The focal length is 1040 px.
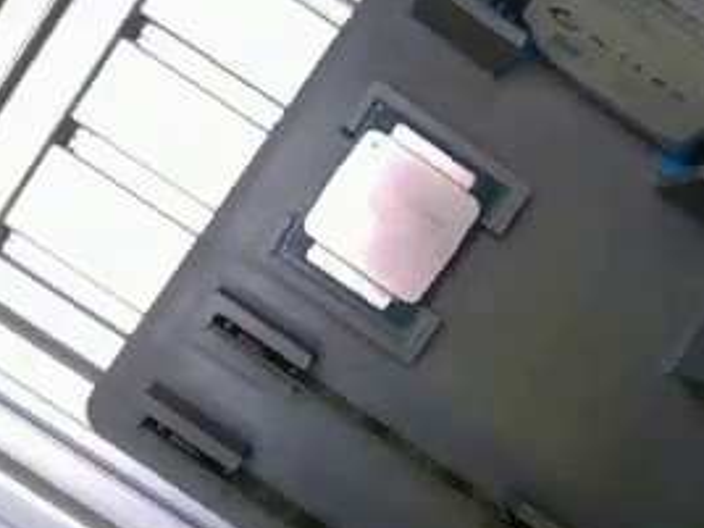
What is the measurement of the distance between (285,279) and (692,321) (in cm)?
12.7

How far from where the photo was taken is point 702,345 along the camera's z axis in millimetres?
313

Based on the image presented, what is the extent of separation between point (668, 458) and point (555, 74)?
12.4 cm

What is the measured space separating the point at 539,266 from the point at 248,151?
0.10m

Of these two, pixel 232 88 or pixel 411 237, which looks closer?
pixel 411 237

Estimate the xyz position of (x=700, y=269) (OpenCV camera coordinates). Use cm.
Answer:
(10.8, 0.2, 32.3)

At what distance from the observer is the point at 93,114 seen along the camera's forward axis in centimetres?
32.7

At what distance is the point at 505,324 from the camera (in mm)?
321

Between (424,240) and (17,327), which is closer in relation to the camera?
(424,240)

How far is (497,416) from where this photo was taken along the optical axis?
1.050 feet

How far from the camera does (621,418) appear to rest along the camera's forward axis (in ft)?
1.05

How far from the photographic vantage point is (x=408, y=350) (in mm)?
310

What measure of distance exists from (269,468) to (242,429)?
15mm

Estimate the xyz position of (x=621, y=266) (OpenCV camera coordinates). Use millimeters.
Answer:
(83, 1, 323)

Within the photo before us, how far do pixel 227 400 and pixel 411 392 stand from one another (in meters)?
0.06

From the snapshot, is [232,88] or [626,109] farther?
[232,88]

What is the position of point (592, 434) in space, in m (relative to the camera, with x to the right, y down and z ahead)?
(0.075, 0.053, 0.321)

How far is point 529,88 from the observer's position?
0.32m

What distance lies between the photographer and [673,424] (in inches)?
12.67

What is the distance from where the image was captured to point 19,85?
0.33m

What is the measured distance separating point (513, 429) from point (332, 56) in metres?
0.13
